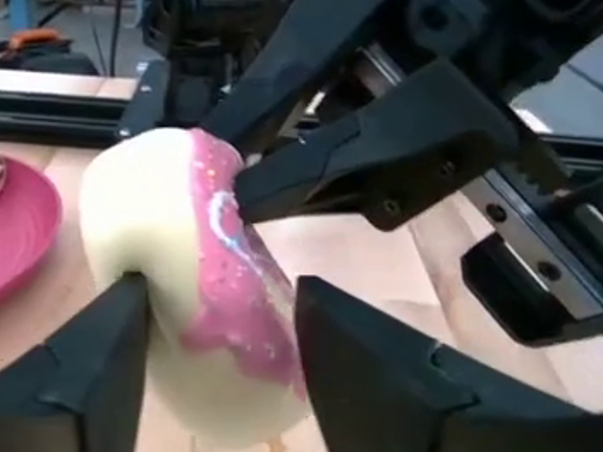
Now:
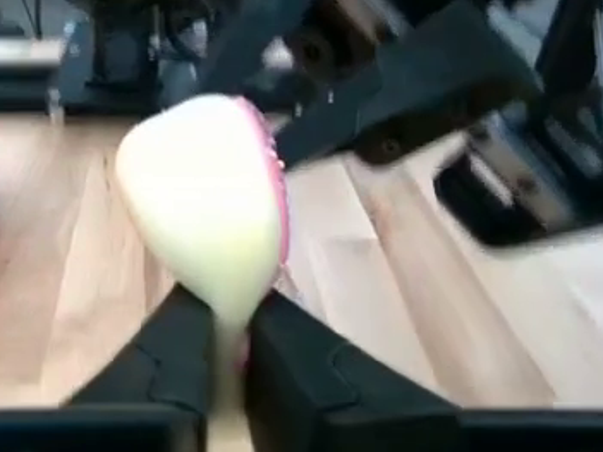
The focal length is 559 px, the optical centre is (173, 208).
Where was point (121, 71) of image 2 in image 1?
[190, 113]
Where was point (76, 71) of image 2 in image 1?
[147, 110]
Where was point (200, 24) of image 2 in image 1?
hidden
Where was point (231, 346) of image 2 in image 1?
moved
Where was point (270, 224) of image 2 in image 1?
moved
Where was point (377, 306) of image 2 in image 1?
hidden
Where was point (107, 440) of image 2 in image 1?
on the gripper
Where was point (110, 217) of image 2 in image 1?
hidden
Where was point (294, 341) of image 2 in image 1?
on the gripper
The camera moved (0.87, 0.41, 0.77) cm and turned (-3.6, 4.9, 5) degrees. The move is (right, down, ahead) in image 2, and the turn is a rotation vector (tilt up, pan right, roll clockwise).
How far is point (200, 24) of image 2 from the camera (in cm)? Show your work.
In image 1: hidden, so can't triangulate
Depth ≈ 47.9 cm
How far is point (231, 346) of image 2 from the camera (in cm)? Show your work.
In image 1: it moved, so can't triangulate
Depth ≈ 9.2 cm
